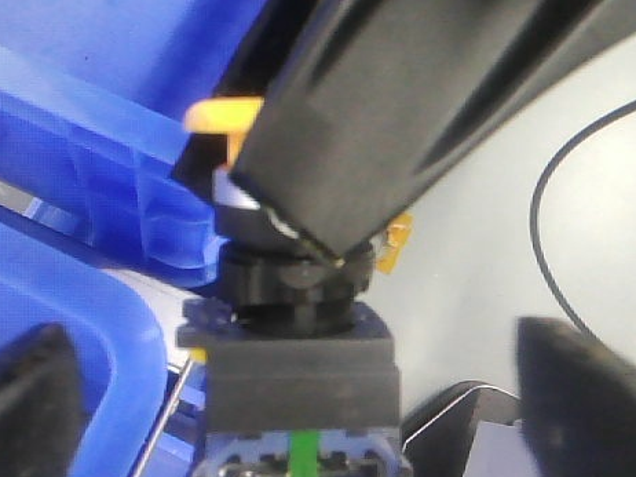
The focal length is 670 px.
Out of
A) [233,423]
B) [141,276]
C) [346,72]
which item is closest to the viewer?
[346,72]

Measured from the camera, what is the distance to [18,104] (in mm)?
222

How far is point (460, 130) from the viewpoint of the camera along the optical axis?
0.095 metres

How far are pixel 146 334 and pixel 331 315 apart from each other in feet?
0.261

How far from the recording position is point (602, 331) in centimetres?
124.7

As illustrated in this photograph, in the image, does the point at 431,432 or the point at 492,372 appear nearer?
the point at 431,432

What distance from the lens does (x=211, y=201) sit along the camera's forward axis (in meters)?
0.141

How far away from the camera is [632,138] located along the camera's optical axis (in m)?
1.415

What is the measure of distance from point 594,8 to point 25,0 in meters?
0.382

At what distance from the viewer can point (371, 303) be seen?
1222 millimetres

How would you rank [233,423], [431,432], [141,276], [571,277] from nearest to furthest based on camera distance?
1. [233,423]
2. [141,276]
3. [431,432]
4. [571,277]

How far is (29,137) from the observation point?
253 mm

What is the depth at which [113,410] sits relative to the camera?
0.182 metres

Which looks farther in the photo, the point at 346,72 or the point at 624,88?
the point at 624,88

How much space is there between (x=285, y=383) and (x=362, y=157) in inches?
2.06

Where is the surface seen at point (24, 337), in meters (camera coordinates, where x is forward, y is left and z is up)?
(0.096, 0.042, -0.014)

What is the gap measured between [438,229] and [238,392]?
1.182 meters

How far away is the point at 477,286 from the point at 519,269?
0.089m

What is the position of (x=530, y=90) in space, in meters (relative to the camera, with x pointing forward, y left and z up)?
(0.095, -0.030, 0.021)

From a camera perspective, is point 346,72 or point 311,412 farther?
point 311,412

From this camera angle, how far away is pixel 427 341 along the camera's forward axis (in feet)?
3.936

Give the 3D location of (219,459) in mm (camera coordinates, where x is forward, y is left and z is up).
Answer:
(125, 18, -40)
